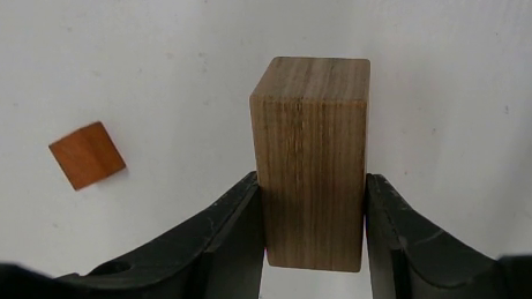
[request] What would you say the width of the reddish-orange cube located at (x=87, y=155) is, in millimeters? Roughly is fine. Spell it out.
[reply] thirty-two millimetres
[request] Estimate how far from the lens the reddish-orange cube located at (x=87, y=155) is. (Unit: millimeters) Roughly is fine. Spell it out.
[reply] two hundred forty-one millimetres
